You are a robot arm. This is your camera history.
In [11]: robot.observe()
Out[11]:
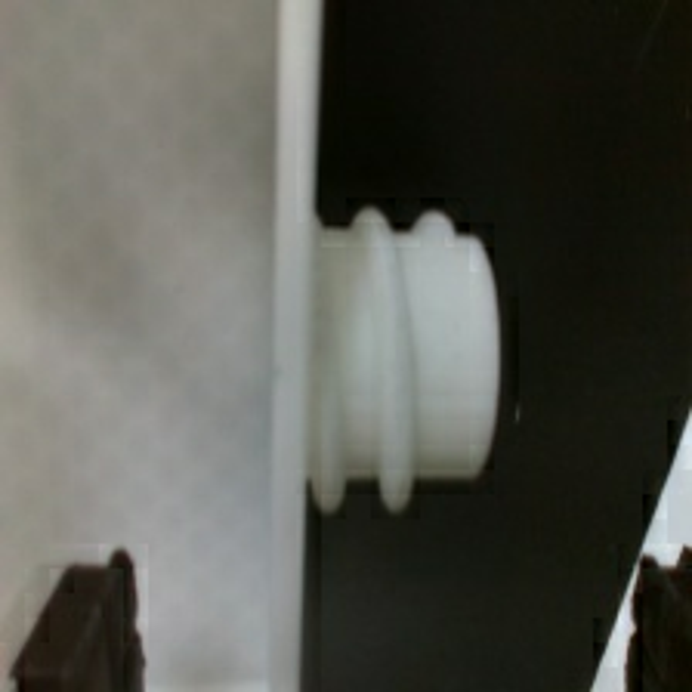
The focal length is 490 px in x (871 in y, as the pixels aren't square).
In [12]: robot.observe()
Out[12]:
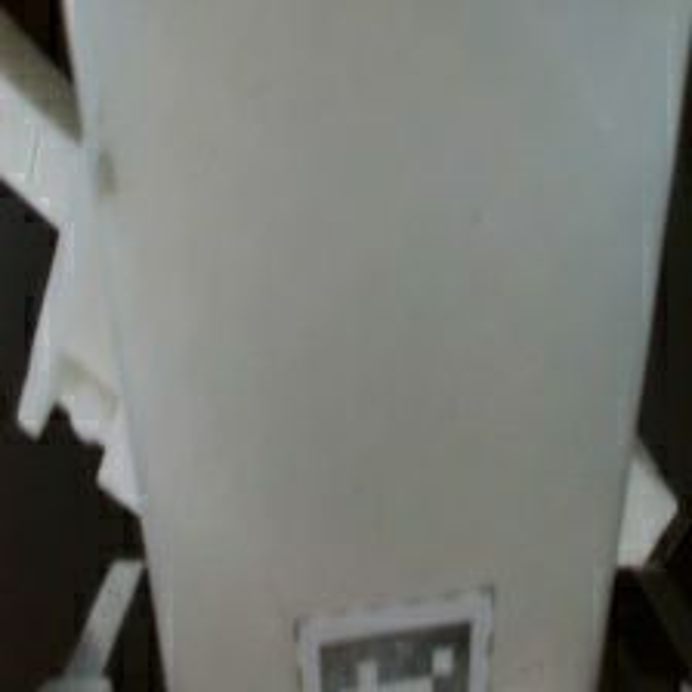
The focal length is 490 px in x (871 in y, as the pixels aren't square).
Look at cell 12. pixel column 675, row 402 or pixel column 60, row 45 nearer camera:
Pixel column 60, row 45.
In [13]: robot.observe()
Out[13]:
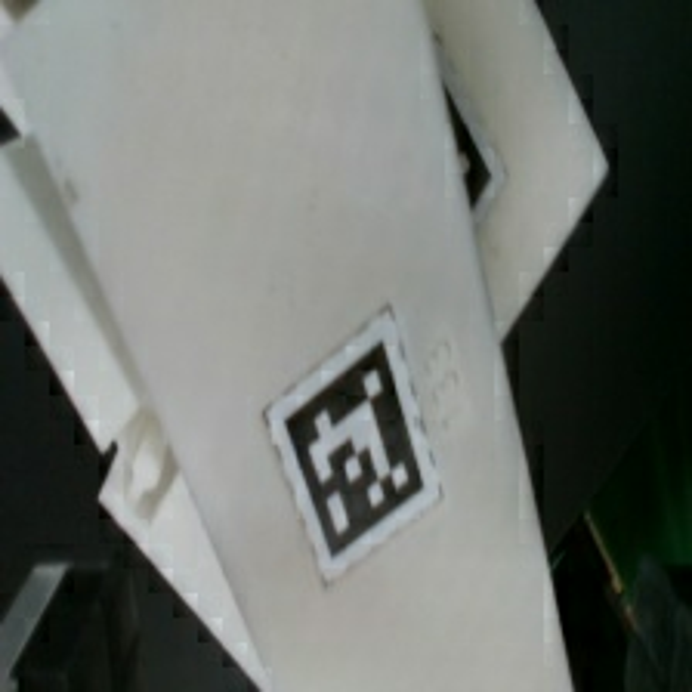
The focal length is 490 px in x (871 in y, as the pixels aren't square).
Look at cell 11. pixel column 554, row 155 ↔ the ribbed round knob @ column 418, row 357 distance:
5.2 cm.
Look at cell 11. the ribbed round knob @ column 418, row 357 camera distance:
6.6 cm.
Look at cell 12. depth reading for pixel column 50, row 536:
25.6 cm.
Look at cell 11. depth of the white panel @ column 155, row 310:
9.5 cm.
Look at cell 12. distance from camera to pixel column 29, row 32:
19.8 cm.
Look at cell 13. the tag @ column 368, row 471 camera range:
8.9 cm.
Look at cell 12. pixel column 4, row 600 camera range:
26.5 cm.
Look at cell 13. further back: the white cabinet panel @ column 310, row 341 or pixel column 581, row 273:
Pixel column 581, row 273.
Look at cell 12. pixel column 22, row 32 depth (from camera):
19.8 cm.
